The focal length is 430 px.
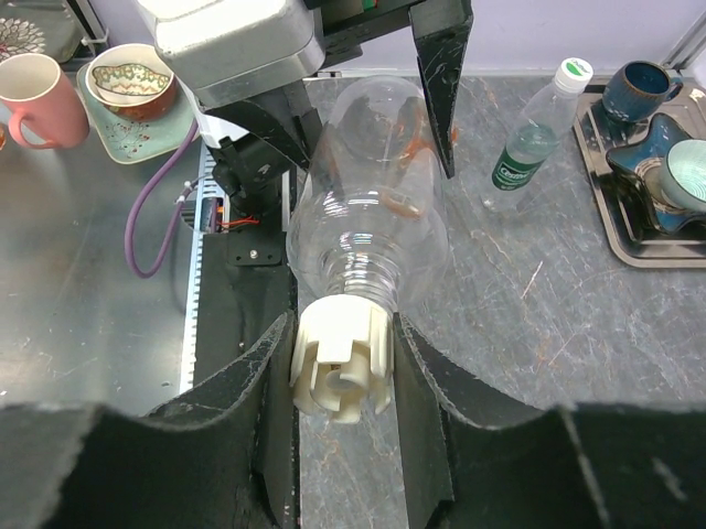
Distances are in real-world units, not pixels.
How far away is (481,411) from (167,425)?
4.9 cm

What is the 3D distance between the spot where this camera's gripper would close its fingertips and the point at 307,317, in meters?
0.018

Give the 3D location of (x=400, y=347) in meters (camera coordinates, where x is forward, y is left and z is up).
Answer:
(0.119, -0.014, -0.023)

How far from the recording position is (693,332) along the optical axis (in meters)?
0.554

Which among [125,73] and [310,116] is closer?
[310,116]

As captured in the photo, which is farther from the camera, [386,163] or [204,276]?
[204,276]

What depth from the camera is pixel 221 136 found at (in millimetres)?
448

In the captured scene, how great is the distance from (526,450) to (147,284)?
56.9 centimetres

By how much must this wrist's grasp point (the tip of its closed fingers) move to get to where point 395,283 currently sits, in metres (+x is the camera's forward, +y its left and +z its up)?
(0.011, -0.018, 0.014)

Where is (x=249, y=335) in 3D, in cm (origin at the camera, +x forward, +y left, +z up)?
(52.1, 12.2, -8.5)

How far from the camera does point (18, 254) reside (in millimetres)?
551

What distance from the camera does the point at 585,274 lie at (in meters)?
0.581

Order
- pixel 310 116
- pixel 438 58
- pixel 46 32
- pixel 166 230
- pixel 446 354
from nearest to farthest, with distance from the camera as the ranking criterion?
pixel 438 58, pixel 310 116, pixel 446 354, pixel 166 230, pixel 46 32

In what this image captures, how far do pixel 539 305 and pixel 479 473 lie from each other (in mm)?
557

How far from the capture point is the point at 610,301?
566mm

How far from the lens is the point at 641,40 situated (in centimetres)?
76.7

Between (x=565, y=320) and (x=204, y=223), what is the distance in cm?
49.3

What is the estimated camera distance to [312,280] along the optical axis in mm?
166

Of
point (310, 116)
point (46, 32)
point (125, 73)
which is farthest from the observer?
point (46, 32)

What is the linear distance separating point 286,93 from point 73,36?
66.9 centimetres

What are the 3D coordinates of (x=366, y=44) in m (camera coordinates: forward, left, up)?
(0.730, -0.027, 0.377)

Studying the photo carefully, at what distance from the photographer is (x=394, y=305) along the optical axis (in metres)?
0.153

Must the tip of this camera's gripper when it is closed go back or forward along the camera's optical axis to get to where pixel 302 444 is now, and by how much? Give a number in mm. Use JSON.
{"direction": "forward", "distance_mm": 327}

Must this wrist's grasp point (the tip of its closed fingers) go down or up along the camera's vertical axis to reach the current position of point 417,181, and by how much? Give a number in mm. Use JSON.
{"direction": "up", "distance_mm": 56}

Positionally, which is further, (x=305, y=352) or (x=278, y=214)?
(x=278, y=214)

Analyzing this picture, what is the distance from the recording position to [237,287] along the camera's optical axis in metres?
0.546

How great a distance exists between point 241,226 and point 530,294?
39.2 cm
